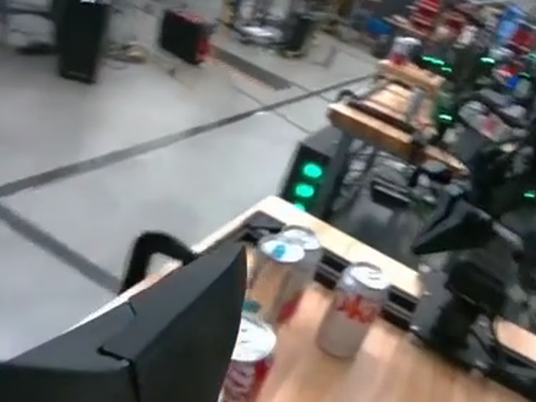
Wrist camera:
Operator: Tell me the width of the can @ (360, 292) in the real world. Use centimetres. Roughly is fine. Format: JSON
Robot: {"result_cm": 6}
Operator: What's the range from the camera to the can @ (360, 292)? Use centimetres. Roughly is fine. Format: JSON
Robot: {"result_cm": 59}
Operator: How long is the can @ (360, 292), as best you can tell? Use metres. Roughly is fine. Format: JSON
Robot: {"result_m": 0.13}
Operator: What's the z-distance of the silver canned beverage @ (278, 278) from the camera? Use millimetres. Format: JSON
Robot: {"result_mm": 566}
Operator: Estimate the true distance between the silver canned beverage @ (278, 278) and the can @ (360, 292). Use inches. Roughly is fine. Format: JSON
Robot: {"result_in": 4}
